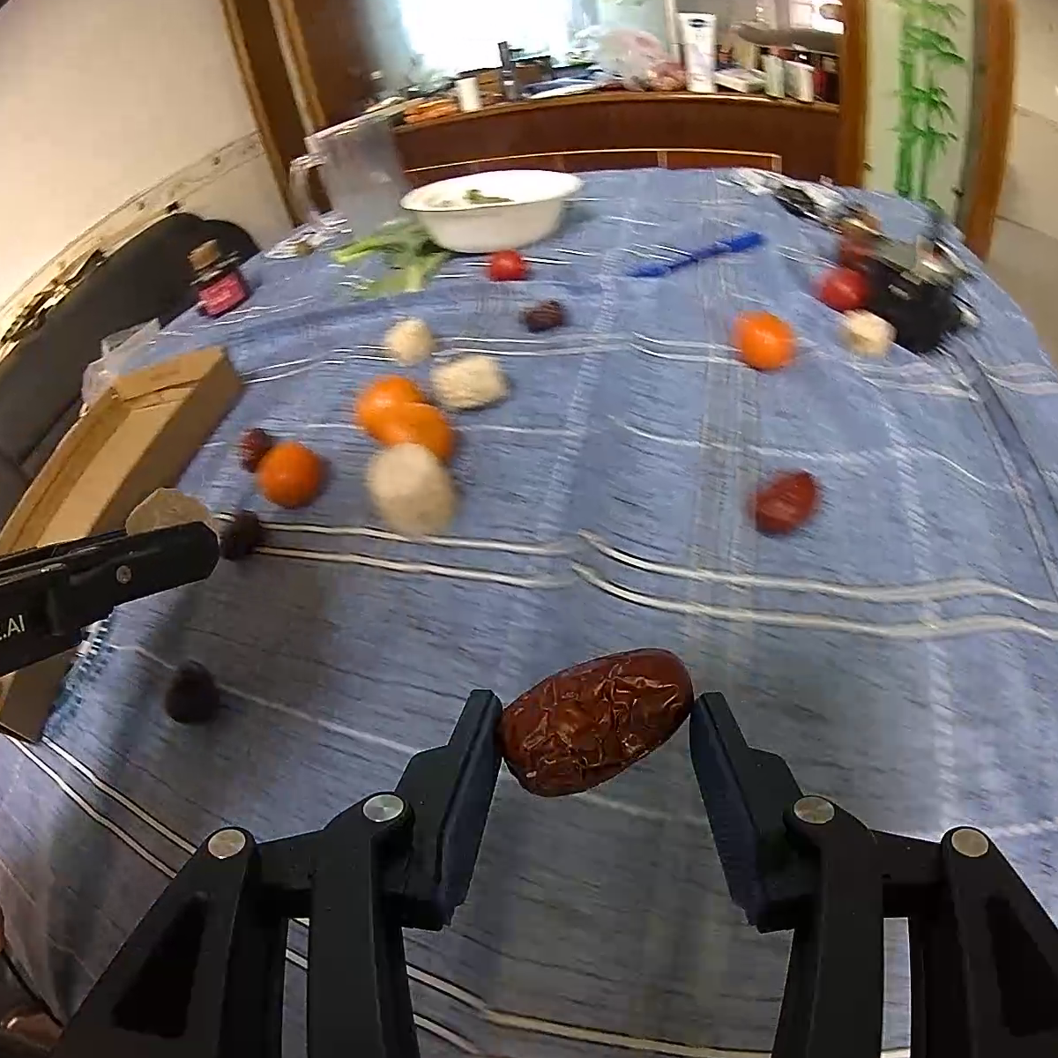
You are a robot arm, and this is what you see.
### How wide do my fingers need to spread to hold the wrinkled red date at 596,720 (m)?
0.025 m

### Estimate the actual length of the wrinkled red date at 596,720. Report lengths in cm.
4.3 cm

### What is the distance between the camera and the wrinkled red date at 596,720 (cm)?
10.6 cm

